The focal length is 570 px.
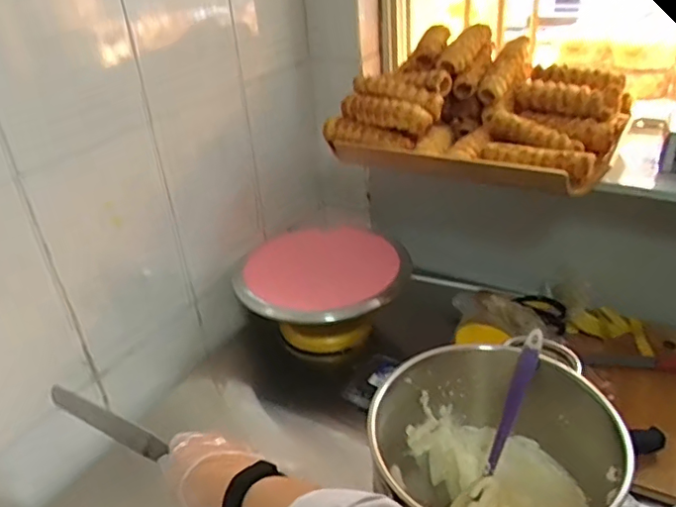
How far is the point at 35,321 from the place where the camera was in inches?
27.31

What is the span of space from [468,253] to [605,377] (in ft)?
1.076

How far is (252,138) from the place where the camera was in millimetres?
962

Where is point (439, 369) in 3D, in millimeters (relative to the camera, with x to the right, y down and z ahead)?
(113, 129, 632)

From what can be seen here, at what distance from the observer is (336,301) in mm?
989

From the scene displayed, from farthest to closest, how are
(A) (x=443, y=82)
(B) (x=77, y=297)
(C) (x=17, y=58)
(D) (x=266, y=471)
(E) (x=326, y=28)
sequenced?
(E) (x=326, y=28), (A) (x=443, y=82), (B) (x=77, y=297), (C) (x=17, y=58), (D) (x=266, y=471)

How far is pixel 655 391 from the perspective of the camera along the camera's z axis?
31.66 inches

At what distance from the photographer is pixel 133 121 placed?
75.0 cm

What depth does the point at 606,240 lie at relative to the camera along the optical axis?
0.875 metres

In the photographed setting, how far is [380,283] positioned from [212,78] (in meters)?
0.417

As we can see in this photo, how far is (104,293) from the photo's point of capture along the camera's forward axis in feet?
2.545

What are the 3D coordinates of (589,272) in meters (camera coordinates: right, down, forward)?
(0.440, 0.034, 0.999)

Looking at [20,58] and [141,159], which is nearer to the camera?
[20,58]

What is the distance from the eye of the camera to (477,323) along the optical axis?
0.887 m

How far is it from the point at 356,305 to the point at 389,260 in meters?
0.092

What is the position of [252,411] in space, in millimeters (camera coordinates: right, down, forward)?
(-154, 286, 1033)

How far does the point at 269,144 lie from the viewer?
3.278 ft

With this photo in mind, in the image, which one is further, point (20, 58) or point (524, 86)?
point (524, 86)

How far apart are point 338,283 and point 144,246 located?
12.88 inches

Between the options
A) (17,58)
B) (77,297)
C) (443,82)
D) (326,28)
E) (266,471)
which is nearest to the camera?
(266,471)

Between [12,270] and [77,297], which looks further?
[77,297]

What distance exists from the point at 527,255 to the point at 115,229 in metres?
0.662

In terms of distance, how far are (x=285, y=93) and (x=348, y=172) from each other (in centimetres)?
18.8
